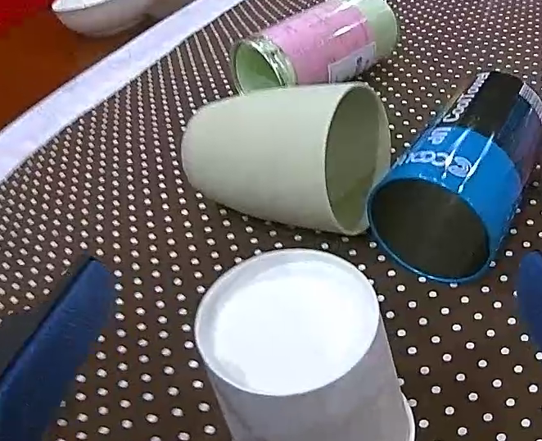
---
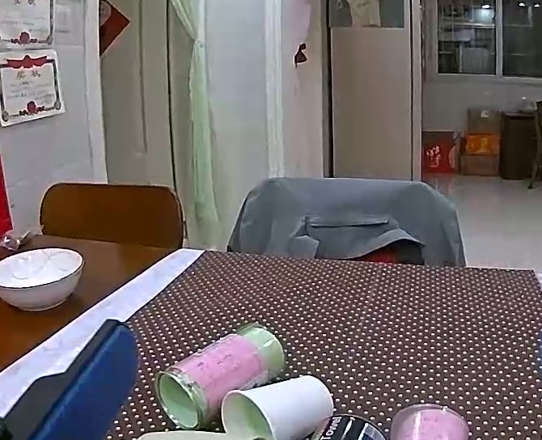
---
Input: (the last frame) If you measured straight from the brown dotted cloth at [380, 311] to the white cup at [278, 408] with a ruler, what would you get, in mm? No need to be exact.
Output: 324mm
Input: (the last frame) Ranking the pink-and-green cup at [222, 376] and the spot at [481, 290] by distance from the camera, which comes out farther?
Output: the spot at [481, 290]
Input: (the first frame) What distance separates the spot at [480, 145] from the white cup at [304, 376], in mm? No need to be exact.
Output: 143mm
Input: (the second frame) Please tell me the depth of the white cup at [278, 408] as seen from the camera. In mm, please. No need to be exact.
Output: 405mm
